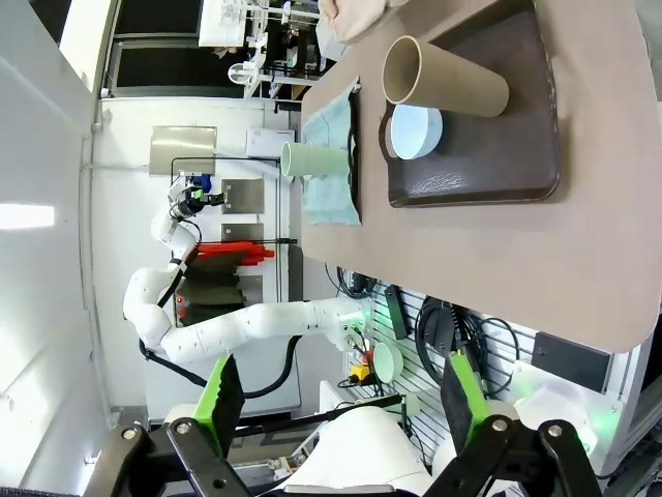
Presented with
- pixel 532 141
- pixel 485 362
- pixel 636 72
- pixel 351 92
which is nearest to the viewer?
pixel 636 72

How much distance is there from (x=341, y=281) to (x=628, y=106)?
3.504ft

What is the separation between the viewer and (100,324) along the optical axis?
12.999ft

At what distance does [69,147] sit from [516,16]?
409.8cm

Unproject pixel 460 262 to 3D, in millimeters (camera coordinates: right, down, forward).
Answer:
(199, 8, 573)

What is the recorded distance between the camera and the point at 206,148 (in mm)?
4238

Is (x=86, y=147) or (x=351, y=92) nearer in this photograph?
(x=351, y=92)

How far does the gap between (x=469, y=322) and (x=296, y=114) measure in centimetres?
419.7

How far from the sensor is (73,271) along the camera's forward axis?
330.3 cm

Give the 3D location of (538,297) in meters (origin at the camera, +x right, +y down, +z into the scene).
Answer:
(0.260, 0.051, 0.431)

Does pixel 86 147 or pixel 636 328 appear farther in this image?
pixel 86 147

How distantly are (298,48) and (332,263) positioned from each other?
260.6cm

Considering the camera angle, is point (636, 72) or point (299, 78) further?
point (299, 78)

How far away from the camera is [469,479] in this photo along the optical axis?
71mm

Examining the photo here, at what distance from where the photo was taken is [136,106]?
3849 mm

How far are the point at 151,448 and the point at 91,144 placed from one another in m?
4.818

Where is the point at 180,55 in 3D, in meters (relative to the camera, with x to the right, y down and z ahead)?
(-1.941, -2.529, 3.954)

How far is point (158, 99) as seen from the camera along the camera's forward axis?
12.917 ft

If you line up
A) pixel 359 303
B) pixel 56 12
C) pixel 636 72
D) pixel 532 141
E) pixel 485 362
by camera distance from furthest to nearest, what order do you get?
pixel 56 12, pixel 359 303, pixel 485 362, pixel 532 141, pixel 636 72

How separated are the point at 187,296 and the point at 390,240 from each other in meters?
3.793

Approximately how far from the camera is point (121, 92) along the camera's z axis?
3.766 meters

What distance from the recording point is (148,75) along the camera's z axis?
3853mm

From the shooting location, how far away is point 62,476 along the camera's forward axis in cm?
228.8
